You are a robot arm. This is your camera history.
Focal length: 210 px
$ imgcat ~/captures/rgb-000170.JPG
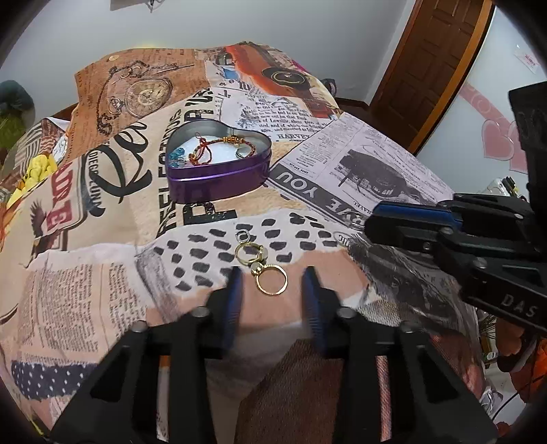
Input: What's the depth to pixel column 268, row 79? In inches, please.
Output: Looking through the camera, pixel column 268, row 79 is about 21.7 inches away.
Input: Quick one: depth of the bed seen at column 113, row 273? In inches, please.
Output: The range from the camera to the bed seen at column 113, row 273 is 4.6 inches.
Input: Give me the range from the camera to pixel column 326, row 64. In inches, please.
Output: Pixel column 326, row 64 has a depth from the camera of 54.3 inches.
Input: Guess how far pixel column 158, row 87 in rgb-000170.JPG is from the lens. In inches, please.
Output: The camera sees pixel column 158, row 87 in rgb-000170.JPG at a depth of 15.5 inches.
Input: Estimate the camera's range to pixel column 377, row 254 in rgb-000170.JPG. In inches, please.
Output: The depth of pixel column 377, row 254 in rgb-000170.JPG is 5.8 inches.
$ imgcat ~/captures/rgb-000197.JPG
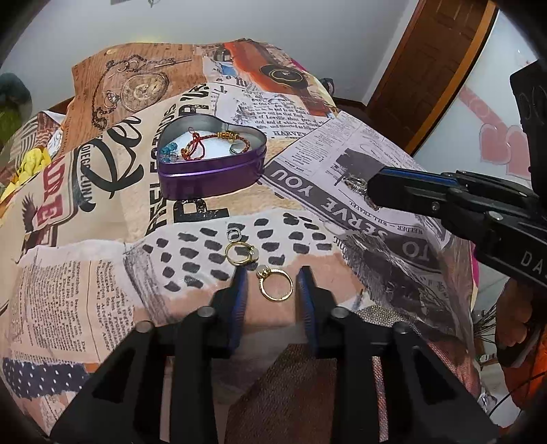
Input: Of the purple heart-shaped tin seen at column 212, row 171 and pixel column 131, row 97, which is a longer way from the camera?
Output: Seen from the camera, of the purple heart-shaped tin seen at column 212, row 171 and pixel column 131, row 97 the further one is pixel column 131, row 97.
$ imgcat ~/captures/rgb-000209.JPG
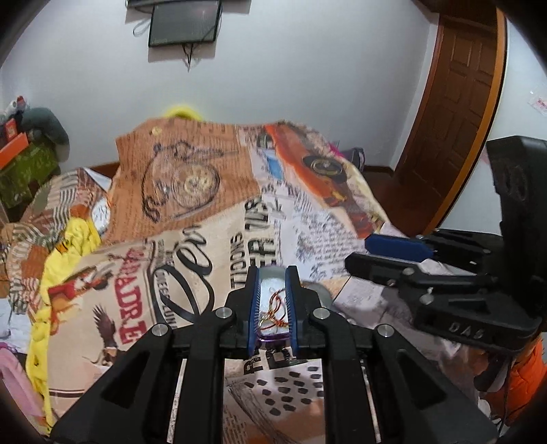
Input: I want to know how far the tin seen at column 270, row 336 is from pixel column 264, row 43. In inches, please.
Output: The tin seen at column 270, row 336 and pixel column 264, row 43 sit about 57.0 inches from each other.
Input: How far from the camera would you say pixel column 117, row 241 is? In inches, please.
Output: The image puts pixel column 117, row 241 at a depth of 15.5 inches.
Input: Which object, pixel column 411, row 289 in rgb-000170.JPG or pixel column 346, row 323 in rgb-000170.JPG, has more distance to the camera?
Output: Looking at pixel column 411, row 289 in rgb-000170.JPG and pixel column 346, row 323 in rgb-000170.JPG, the one further back is pixel column 411, row 289 in rgb-000170.JPG.
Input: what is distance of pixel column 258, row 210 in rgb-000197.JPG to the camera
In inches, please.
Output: Looking through the camera, pixel column 258, row 210 in rgb-000197.JPG is about 6.4 inches away.
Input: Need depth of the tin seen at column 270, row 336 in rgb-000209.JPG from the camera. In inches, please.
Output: Along the camera's viewing axis, the tin seen at column 270, row 336 in rgb-000209.JPG is 7.1 inches out.
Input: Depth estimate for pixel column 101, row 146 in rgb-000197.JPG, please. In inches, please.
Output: The camera is separated from pixel column 101, row 146 in rgb-000197.JPG by 7.1 inches.
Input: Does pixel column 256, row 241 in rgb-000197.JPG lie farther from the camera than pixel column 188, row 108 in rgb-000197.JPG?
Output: no
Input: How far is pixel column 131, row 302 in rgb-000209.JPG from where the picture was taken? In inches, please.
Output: Pixel column 131, row 302 in rgb-000209.JPG is at a depth of 8.2 inches.
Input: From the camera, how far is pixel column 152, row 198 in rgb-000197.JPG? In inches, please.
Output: Pixel column 152, row 198 in rgb-000197.JPG sits 6.5 inches from the camera.
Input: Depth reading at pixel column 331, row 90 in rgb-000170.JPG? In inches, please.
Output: Seen from the camera, pixel column 331, row 90 in rgb-000170.JPG lies at a depth of 52.8 inches.
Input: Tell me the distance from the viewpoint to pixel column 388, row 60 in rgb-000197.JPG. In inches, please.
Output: The distance between the lens and pixel column 388, row 60 in rgb-000197.JPG is 54.2 inches.
